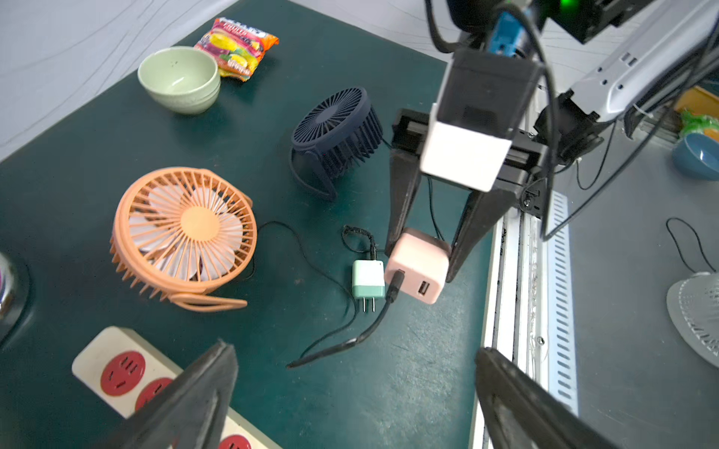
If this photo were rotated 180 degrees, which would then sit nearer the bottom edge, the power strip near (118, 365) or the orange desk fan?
the orange desk fan
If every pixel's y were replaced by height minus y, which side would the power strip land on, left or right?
left
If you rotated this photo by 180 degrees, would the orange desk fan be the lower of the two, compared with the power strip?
yes
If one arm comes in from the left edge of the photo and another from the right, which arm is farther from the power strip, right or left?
right
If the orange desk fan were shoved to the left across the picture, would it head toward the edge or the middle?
the edge
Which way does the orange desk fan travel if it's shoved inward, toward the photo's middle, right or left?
right
